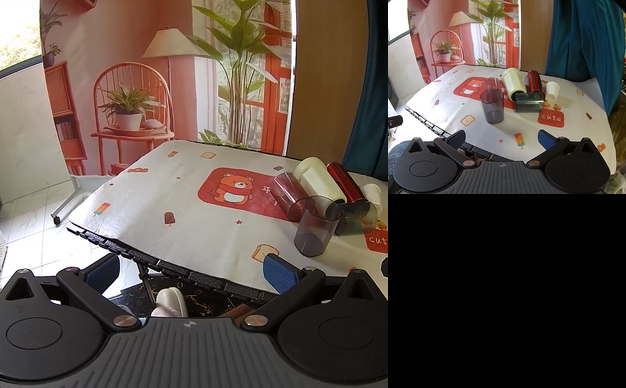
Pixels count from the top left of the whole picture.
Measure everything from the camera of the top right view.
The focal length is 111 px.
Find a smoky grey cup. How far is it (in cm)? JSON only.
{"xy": [492, 107], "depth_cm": 32.5}
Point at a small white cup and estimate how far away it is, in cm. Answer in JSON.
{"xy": [551, 92], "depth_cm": 41.2}
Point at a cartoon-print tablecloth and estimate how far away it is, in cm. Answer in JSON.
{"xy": [573, 122], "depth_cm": 36.5}
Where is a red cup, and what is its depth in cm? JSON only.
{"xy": [535, 83], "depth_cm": 44.8}
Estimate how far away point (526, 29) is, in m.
0.59
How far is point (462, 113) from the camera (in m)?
0.43
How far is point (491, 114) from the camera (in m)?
0.35
